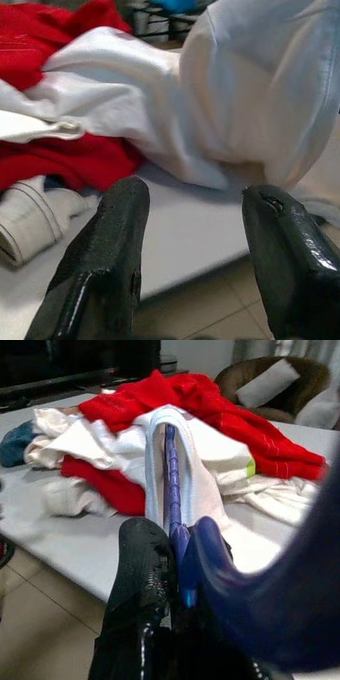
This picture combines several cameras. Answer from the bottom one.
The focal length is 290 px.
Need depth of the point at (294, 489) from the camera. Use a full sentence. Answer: Relative to the camera, the point at (294, 489) sits at a depth of 43.3 centimetres.
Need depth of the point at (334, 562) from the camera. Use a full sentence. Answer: Relative to the camera, the point at (334, 562) sits at a depth of 6.2 centimetres.
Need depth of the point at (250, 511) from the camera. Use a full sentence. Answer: Relative to the camera, the point at (250, 511) sits at a depth of 40.2 centimetres.
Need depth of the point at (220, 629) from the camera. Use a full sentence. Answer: Relative to the camera, the point at (220, 629) sits at a depth of 6.7 centimetres.
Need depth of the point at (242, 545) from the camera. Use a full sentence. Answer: Relative to the camera, the point at (242, 545) sits at a depth of 34.3 centimetres.
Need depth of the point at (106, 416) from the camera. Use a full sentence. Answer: Relative to the camera, the point at (106, 416) sits at a depth of 39.5 centimetres.
